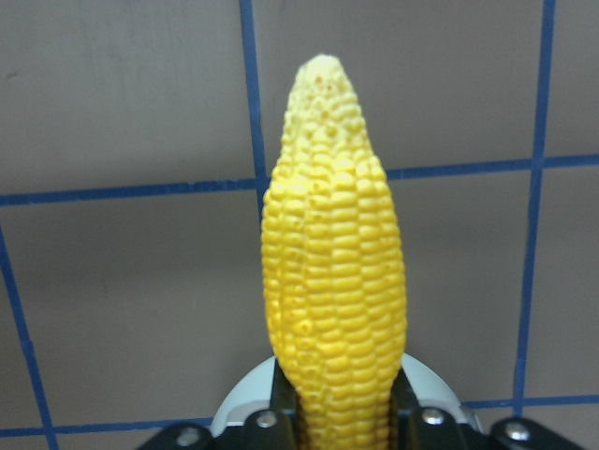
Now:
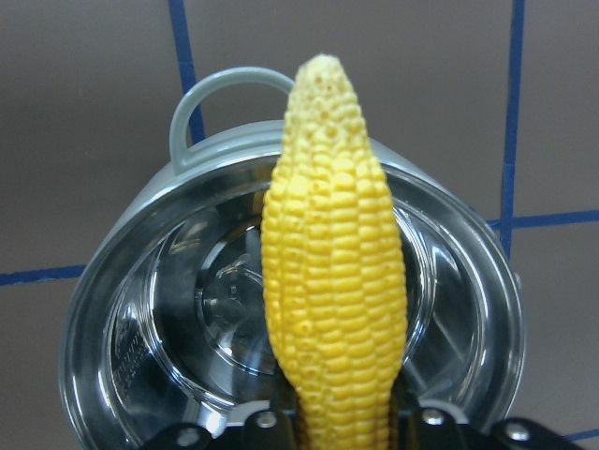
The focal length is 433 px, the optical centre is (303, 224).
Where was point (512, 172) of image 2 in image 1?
[524, 365]
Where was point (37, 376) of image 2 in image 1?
out of view
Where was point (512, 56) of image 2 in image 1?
[525, 284]
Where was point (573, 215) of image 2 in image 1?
[577, 398]
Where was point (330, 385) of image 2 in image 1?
moved
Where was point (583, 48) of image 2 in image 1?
[585, 278]
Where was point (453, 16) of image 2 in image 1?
[477, 257]
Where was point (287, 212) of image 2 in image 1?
moved
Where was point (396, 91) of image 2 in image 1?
[430, 307]
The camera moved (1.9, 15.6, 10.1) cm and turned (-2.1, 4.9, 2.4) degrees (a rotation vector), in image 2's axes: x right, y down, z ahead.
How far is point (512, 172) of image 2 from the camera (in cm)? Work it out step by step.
Match in image 1: (524, 365)
Lens distortion: small
Without the rotation = (524, 365) rotated by (2.1, -4.9, -2.4) degrees = (482, 334)
Parallax in y = 334 - 172 = 162 px
Pixels from centre = 334 - 224 = 110 px
Depth = (focal length · move down - pixels from centre · move ahead) / parallax = (433 · 15.6 - 110 · 10.1) / 162 = (6754.8 - 1111) / 162 = 5643.8 / 162 = 34.8 cm
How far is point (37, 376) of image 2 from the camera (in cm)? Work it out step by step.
Match in image 1: out of view, so can't triangulate
Depth ≈ 35.1 cm
